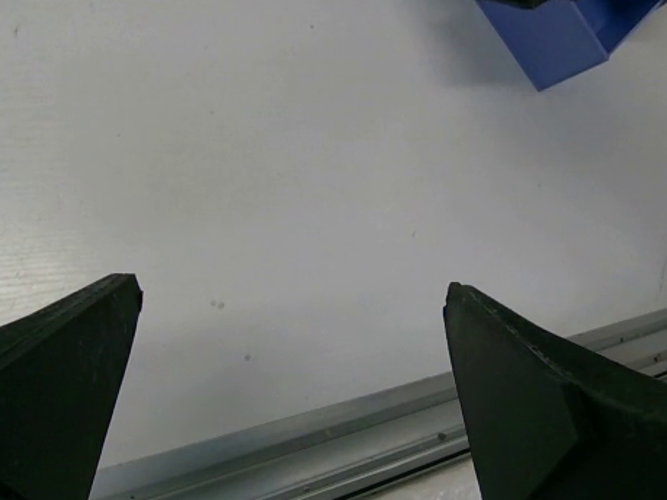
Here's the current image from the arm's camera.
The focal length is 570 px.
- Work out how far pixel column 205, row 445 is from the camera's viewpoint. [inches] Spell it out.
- fourteen inches
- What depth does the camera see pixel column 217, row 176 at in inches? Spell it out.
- fifteen inches
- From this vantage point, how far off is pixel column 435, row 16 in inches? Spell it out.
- nineteen inches
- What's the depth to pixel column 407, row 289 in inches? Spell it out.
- seventeen inches
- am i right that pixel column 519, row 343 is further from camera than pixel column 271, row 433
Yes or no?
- no
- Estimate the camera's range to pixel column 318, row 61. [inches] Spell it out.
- seventeen inches
